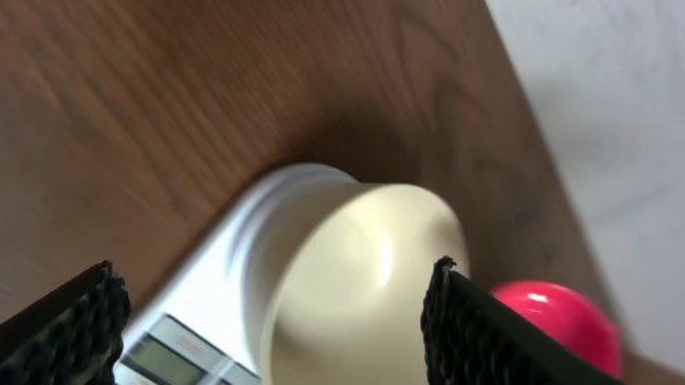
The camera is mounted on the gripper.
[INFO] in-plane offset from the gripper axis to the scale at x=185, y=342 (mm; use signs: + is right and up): (-63, -188)
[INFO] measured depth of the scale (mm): 304
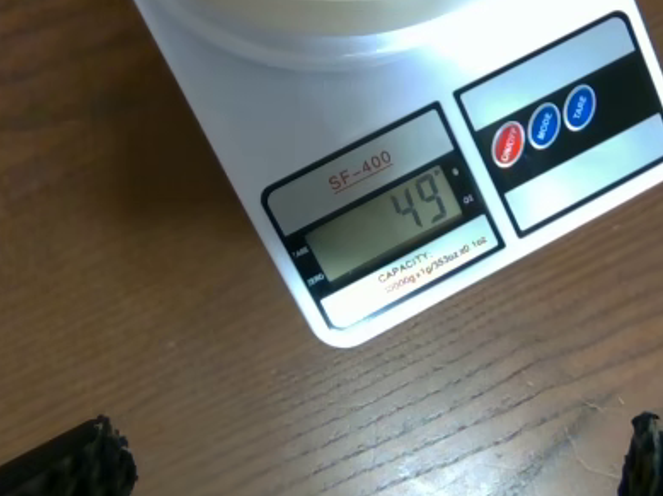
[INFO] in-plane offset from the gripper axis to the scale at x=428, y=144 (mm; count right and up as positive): (17, 27)
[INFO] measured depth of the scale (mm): 186
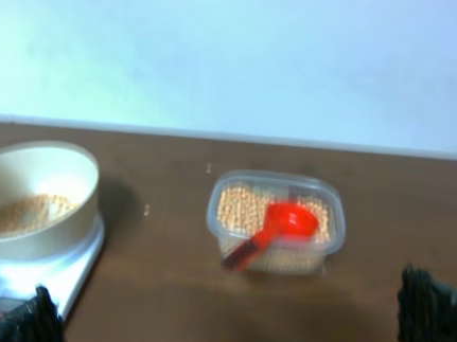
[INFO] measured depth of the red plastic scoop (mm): 412
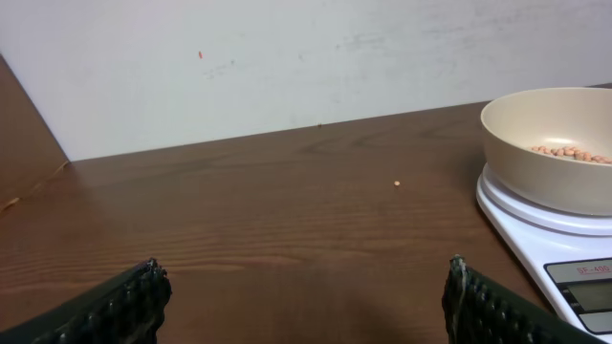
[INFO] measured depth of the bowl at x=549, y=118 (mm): 343
